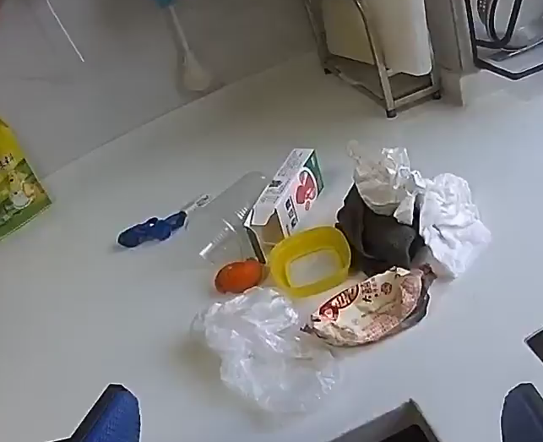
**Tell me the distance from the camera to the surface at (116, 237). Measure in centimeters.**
63.1 centimetres.

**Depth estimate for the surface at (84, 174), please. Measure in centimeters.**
78.4 centimetres.

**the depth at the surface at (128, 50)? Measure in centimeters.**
72.9 centimetres.

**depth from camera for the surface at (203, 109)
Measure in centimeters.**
80.1 centimetres.

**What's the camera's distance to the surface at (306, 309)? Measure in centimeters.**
43.7 centimetres.

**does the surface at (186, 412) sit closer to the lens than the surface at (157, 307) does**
Yes.

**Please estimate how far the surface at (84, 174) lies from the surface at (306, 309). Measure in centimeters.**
49.9 centimetres.

